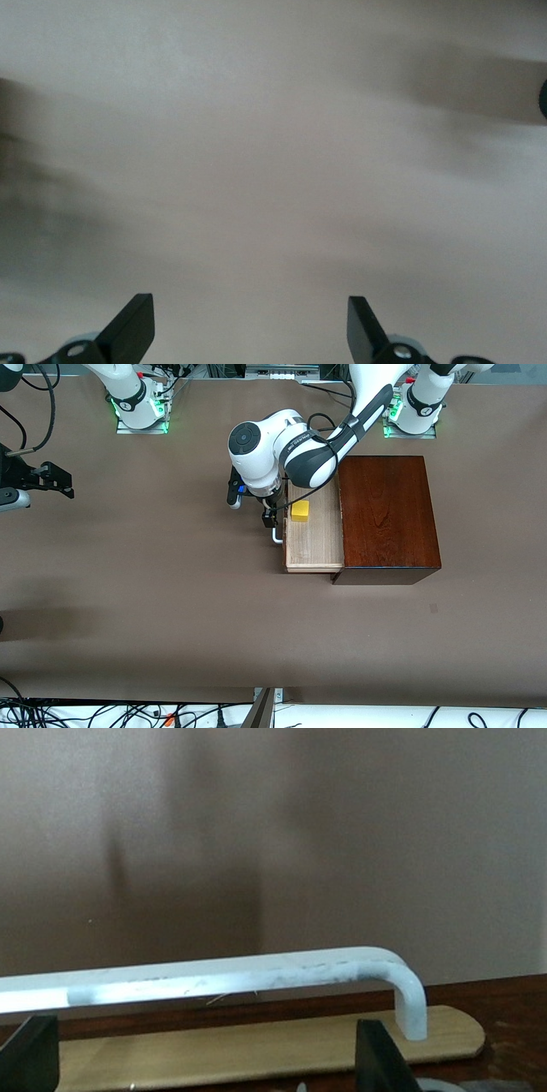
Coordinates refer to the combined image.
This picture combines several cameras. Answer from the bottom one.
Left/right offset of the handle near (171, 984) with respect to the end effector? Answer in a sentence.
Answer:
The left-right offset of the handle near (171, 984) with respect to the end effector is 0.012 m to the left.
